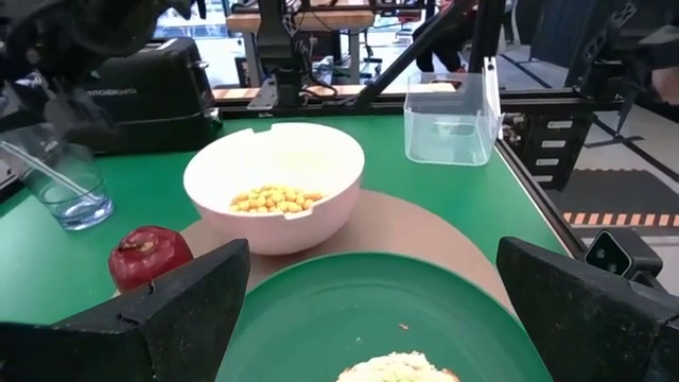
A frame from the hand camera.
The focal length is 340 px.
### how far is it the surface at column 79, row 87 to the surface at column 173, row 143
29.0 centimetres

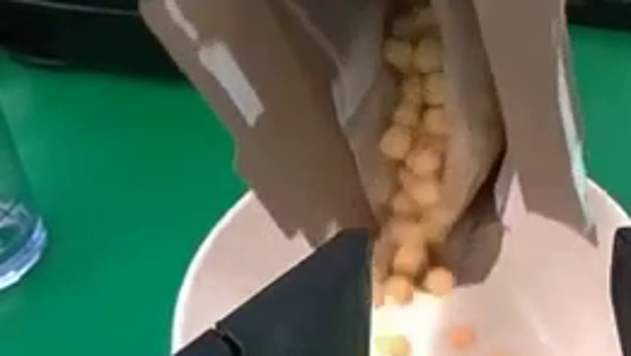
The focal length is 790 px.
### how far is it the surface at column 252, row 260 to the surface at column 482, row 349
10.7 centimetres

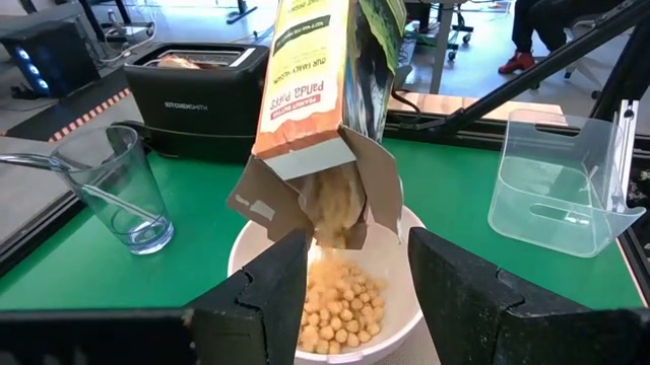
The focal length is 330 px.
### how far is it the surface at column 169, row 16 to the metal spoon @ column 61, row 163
503.0 centimetres

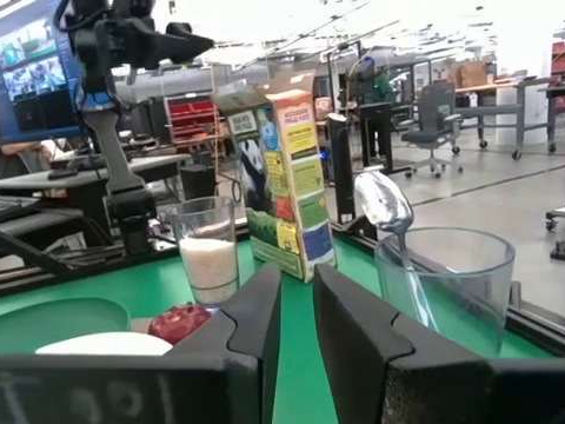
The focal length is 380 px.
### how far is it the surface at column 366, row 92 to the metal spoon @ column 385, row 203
520.2 centimetres

